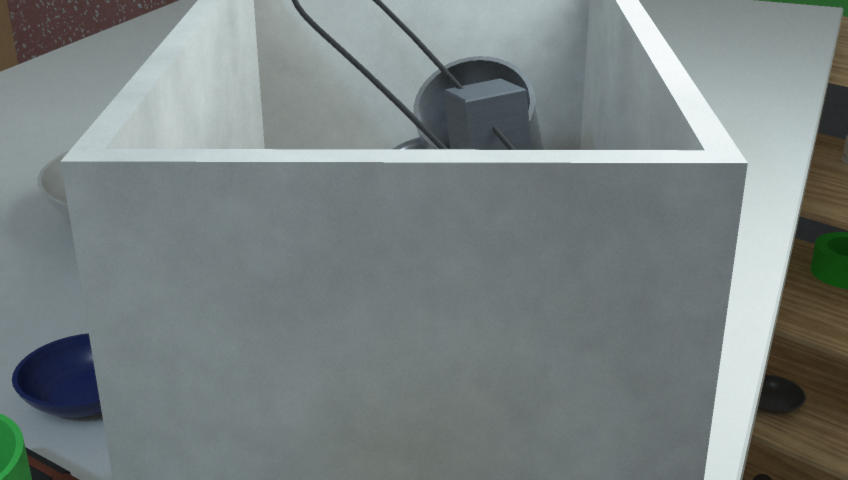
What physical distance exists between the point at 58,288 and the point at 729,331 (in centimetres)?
47.2

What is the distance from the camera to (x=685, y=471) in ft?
1.537

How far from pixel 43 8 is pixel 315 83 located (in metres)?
1.465

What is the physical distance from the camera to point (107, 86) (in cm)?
119.6

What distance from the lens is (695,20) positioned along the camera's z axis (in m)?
1.440

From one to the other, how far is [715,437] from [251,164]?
34.1 centimetres

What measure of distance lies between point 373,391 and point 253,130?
0.344 m

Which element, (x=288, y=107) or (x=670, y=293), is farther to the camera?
(x=288, y=107)

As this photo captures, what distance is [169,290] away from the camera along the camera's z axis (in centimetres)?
43.3

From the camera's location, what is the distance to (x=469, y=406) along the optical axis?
0.455 meters

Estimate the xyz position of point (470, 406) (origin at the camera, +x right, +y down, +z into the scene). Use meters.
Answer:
(0.020, 0.070, 0.455)

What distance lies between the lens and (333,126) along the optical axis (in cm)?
79.0

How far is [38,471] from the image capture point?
1.812 feet

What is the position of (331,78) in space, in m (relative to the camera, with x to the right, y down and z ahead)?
(-0.067, -0.116, 0.774)

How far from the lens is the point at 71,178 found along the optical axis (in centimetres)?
41.2

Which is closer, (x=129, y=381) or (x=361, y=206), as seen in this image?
(x=361, y=206)

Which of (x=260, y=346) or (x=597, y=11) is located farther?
(x=597, y=11)
